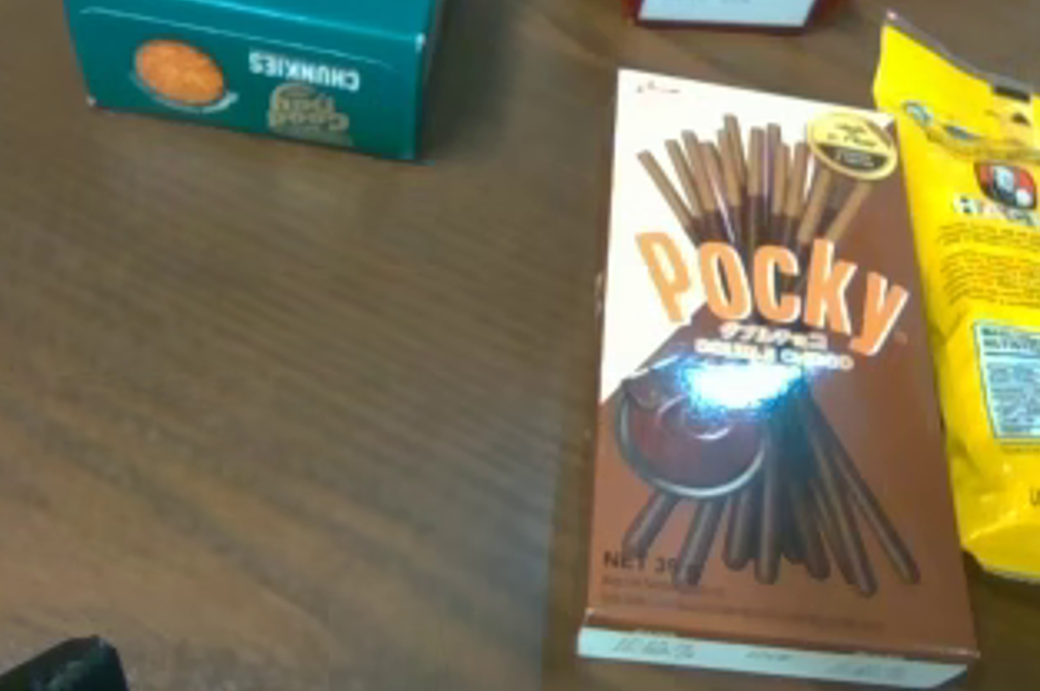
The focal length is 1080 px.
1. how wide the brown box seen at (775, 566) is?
Probably around 7.2cm.
